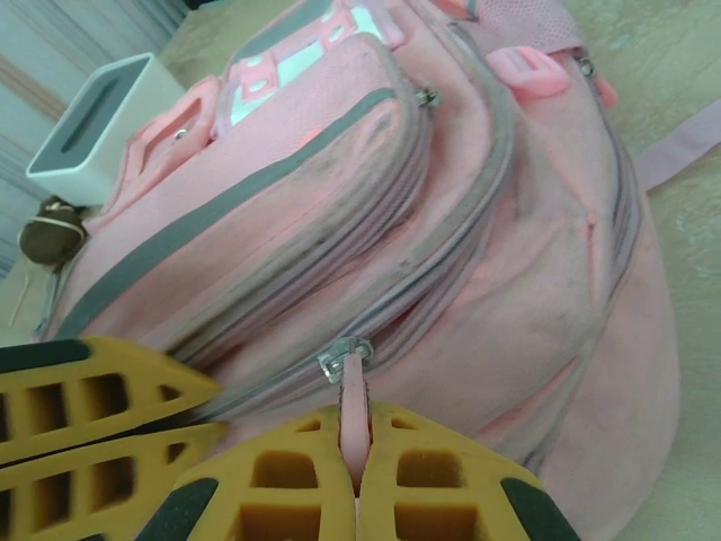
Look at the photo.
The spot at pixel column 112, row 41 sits 62 cm from the camera.
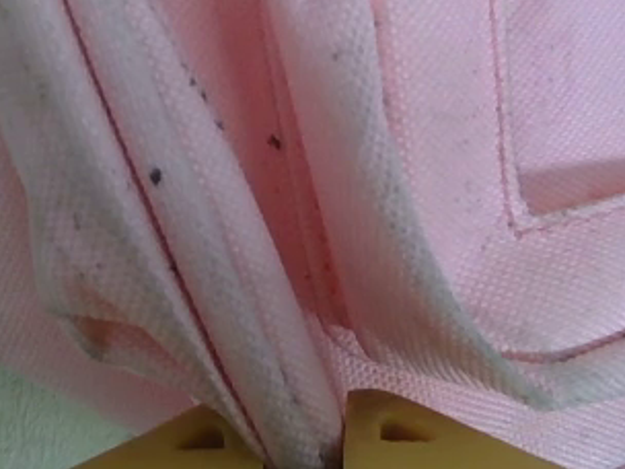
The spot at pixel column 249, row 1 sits 8 cm from the camera.
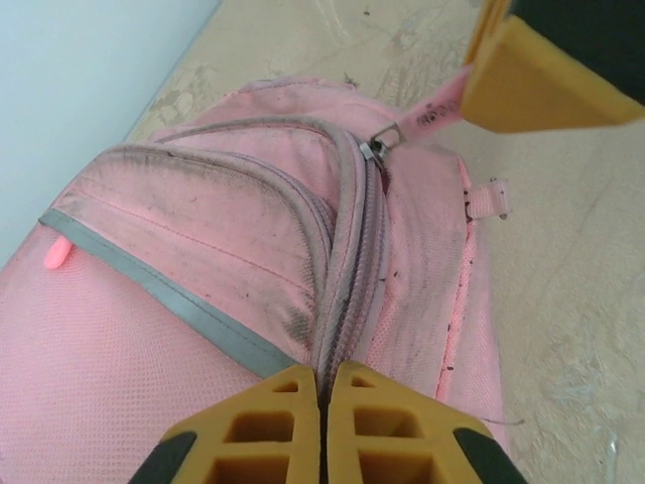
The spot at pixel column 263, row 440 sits 7 cm from the camera.
